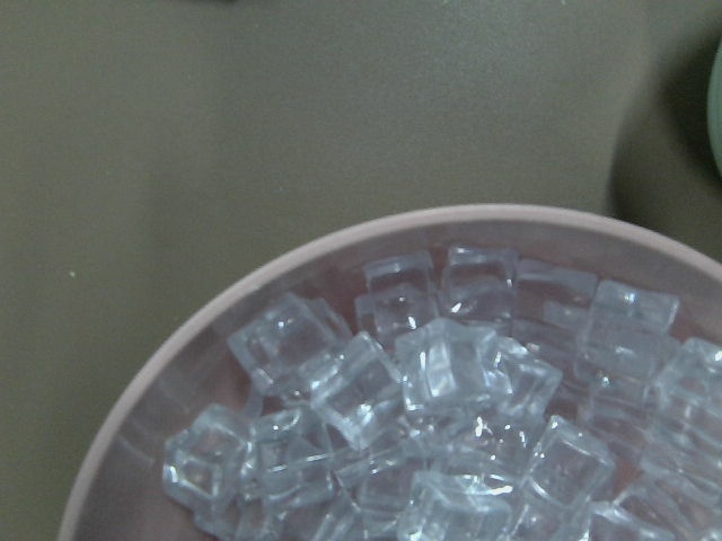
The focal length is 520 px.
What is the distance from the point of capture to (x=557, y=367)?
160 millimetres

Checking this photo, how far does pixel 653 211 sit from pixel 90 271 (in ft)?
0.751

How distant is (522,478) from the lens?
0.547 feet

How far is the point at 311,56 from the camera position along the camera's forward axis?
0.204 metres

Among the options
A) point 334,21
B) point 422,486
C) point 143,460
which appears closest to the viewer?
point 143,460

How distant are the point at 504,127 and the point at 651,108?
0.059 metres

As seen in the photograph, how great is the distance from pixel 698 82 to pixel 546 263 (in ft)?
0.397

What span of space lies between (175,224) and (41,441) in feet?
0.350

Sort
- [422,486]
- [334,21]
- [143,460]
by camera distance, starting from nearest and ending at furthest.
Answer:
[143,460]
[422,486]
[334,21]

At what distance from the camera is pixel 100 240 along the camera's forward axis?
209mm

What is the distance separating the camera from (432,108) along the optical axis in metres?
0.206

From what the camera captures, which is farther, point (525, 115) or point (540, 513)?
point (525, 115)

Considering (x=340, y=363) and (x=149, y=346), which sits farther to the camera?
(x=149, y=346)

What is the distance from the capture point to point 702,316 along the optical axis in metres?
0.140

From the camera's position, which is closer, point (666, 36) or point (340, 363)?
point (340, 363)

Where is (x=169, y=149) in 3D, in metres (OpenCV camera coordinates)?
(-0.076, -0.047, 0.207)

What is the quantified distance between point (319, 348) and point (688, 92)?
17.9cm

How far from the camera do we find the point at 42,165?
8.12 inches

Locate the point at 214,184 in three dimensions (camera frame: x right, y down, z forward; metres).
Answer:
(-0.059, -0.034, 0.208)

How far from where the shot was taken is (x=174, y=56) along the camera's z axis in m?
0.204

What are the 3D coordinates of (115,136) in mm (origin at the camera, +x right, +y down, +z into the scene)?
(-97, -52, 206)

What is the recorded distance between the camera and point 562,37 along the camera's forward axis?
205mm

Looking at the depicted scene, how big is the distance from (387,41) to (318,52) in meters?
0.027
